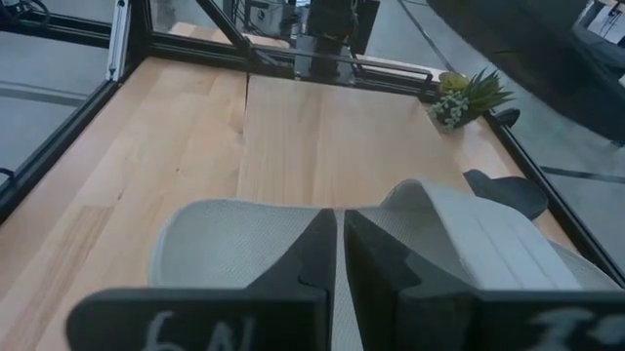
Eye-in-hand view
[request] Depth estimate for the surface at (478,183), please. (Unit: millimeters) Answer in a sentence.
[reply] Seen from the camera, the surface at (478,183) lies at a depth of 445mm.
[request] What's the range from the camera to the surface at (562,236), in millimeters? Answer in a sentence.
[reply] The camera is separated from the surface at (562,236) by 464mm.
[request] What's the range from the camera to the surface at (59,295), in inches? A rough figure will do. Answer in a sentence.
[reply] Relative to the camera, the surface at (59,295) sits at a depth of 11in.
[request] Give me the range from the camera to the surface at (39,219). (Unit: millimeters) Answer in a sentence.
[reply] The range from the camera to the surface at (39,219) is 331mm.
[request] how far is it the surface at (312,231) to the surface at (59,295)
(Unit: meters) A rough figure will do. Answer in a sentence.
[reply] The distance separating the surface at (312,231) and the surface at (59,295) is roughly 0.32m.
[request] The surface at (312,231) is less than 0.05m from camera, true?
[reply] No.
